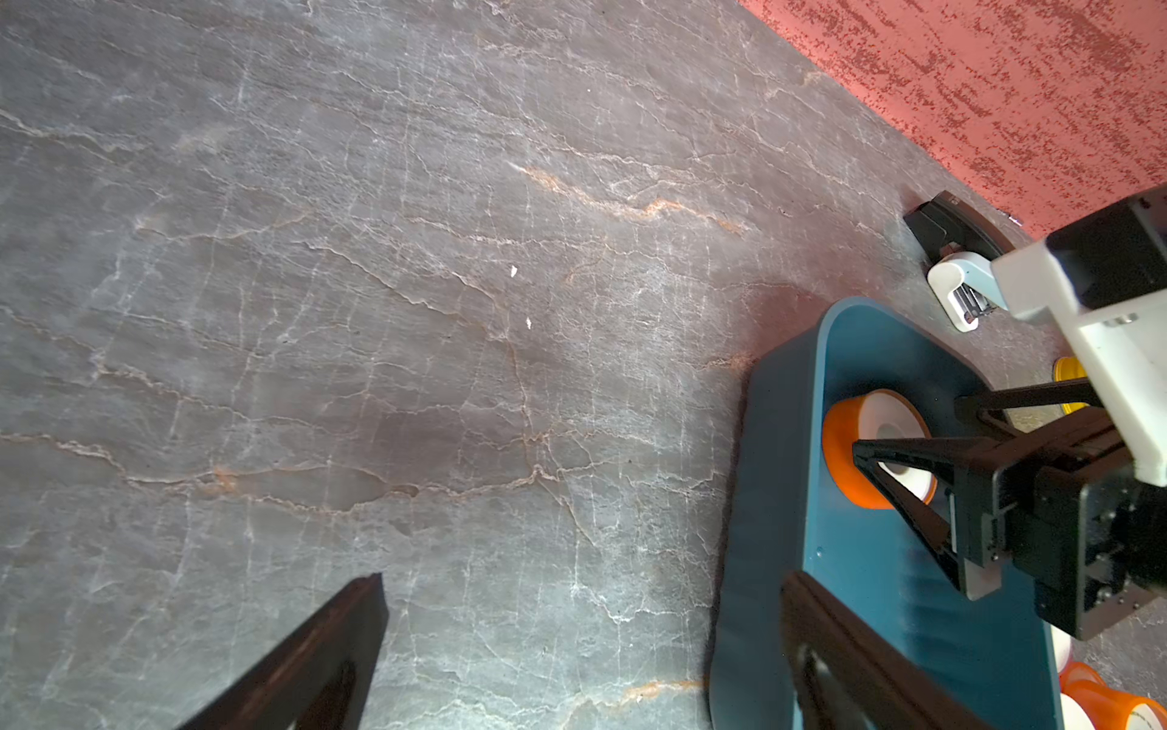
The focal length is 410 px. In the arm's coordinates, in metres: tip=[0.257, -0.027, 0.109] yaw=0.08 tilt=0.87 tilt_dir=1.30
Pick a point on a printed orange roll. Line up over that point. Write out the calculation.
Printed orange roll: pixel (877, 414)
Going straight down, the gripper lands at: (494, 556)
Offset right in the picture ≈ 0.231 m
Offset up in the picture ≈ 0.072 m
Picture right, in the arm's axes = (cos(yaw), sin(yaw)) = (cos(0.08), sin(0.08)) = (0.997, 0.080)
Picture up, in the arm's axes = (-sin(yaw), cos(yaw)) = (-0.080, 0.997)
Move = offset right × picture right + offset up × picture up = 0.231 × (0.997, 0.080) + 0.072 × (-0.080, 0.997) = (0.225, 0.090) m
Goal = tip + move = (0.257, -0.027) + (0.225, 0.090) = (0.482, 0.063) m
Distance to move = √(0.225² + 0.090²) = 0.242 m
Lined up before the move (within 0.02 m)? 0.242 ≥ 0.02, so no
